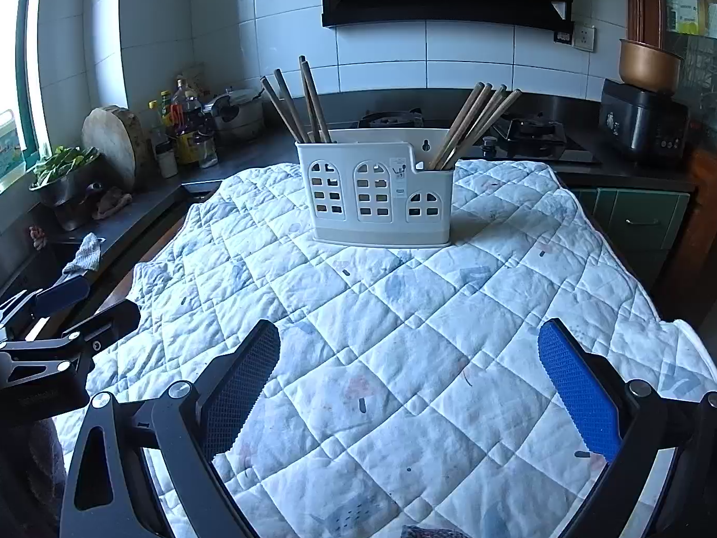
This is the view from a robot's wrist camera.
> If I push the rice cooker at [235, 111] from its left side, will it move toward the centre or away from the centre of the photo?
toward the centre
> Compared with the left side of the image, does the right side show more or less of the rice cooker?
less
